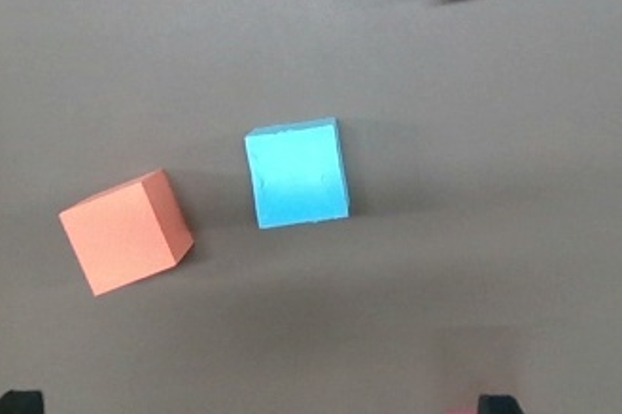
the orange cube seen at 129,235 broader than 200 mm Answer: no
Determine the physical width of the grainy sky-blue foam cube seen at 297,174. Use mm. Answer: Around 58 mm across.
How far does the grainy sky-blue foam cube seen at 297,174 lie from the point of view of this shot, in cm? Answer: It's 46.9 cm away.
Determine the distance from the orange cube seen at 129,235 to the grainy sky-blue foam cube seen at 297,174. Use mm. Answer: Around 116 mm, point to point.
